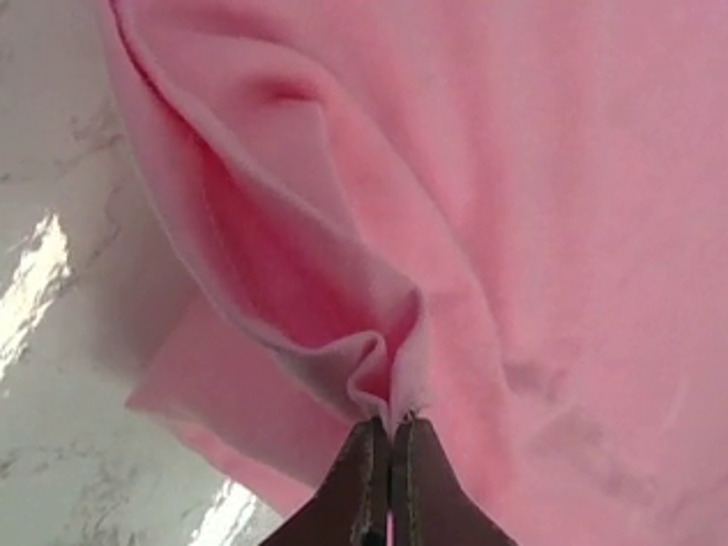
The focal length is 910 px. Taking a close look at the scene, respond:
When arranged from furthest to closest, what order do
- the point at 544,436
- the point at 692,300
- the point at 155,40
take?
the point at 692,300, the point at 544,436, the point at 155,40

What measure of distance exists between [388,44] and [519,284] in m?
0.09

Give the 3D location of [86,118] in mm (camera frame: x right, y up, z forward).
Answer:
(-61, 34, 204)

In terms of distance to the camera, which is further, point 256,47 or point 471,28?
point 471,28

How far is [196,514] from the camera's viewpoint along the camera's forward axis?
0.25 metres

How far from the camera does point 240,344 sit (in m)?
0.23

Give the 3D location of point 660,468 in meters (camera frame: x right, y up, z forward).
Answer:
(0.118, -0.078, 0.352)

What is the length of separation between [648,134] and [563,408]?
97 millimetres

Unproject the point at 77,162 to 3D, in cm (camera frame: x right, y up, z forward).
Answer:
(-6.4, 2.5, 20.6)

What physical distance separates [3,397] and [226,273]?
60mm

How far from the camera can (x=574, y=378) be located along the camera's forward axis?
30.9 cm

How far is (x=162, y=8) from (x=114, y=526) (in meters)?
0.13

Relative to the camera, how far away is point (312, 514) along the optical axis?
0.10 m

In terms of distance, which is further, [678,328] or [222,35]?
[678,328]

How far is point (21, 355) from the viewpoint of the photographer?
21.2 cm

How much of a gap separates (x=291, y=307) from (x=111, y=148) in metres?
0.06

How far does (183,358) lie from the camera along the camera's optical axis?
23.3 cm

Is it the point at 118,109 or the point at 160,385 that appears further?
the point at 160,385

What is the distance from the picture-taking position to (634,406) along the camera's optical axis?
33.2 centimetres

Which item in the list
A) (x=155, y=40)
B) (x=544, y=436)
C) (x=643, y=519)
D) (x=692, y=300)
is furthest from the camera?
(x=643, y=519)

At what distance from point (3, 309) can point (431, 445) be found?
0.408ft

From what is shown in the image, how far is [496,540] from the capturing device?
90 millimetres

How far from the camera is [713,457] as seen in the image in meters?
0.37
